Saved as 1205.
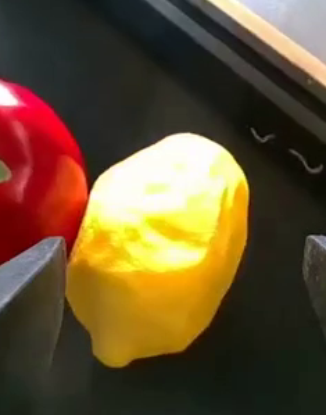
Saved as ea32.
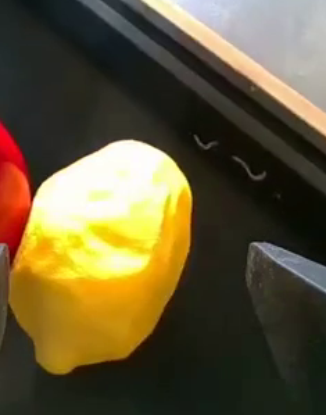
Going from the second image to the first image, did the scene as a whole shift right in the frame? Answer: yes
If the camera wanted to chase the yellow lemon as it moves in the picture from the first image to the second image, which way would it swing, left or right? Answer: left
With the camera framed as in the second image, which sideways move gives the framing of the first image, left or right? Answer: left
